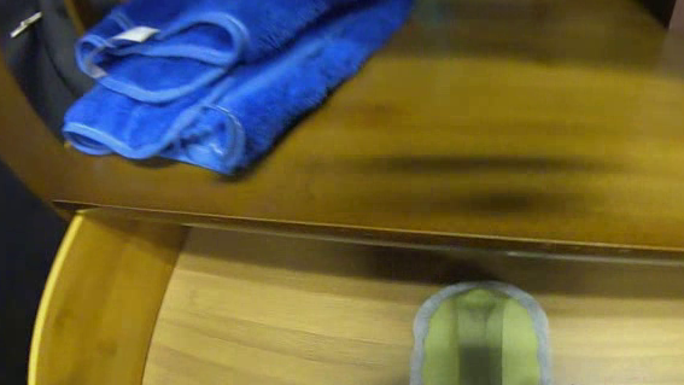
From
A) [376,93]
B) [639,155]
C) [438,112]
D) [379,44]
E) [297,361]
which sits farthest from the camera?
[297,361]

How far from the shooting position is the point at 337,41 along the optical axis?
0.187m

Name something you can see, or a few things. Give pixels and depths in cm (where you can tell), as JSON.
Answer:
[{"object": "pulled-out drawer", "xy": [252, 331], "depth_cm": 25.1}, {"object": "pale green oval dish", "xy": [479, 381]}, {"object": "folded blue towel", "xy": [240, 53], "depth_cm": 15.5}]

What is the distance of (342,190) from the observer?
14.4 cm

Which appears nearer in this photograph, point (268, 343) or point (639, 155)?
point (639, 155)

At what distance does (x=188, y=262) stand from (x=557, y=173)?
0.282 meters

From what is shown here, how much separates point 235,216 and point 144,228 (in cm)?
16.3

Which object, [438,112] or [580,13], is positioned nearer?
[438,112]

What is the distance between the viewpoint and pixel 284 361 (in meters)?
0.232

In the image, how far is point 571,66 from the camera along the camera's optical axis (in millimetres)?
160

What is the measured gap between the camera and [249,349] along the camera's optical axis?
24.5 cm

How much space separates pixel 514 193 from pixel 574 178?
23mm

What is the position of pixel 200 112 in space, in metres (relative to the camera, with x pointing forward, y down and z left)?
(0.162, -0.040, 0.064)

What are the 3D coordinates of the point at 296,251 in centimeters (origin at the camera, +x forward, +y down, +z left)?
(27.6, 4.6, 3.4)

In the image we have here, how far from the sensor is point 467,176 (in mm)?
131

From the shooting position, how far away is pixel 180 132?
0.548ft

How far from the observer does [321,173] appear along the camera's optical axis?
0.502 feet

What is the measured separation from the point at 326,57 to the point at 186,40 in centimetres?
7.4
